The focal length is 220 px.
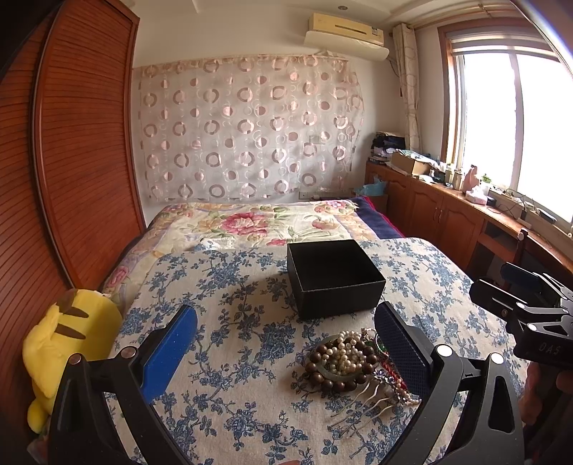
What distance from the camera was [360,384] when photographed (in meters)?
0.204

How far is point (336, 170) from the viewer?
7.154 ft

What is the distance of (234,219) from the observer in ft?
4.338

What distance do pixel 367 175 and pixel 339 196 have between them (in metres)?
0.418

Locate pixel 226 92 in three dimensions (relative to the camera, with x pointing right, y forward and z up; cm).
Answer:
(-55.4, 165.4, 140.9)

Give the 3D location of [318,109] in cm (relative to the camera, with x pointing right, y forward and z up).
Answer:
(31.4, 186.5, 131.8)

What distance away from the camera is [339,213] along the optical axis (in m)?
1.423

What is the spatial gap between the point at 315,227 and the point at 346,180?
1.255 m

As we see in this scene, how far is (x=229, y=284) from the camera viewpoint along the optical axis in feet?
1.227

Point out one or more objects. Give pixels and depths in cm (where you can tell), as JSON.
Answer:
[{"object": "yellow plush toy", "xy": [68, 344]}, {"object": "floral quilt", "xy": [250, 221], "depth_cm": 129.5}, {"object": "wooden wardrobe", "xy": [72, 160]}]

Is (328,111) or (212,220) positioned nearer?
(212,220)

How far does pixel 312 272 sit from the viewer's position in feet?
1.286

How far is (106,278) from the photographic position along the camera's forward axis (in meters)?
0.728

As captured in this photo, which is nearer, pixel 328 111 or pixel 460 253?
pixel 460 253

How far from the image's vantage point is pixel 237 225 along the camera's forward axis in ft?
4.107

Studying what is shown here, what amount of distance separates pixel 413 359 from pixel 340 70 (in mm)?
2461

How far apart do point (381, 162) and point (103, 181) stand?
2.332 m

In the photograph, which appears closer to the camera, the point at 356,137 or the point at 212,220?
the point at 212,220
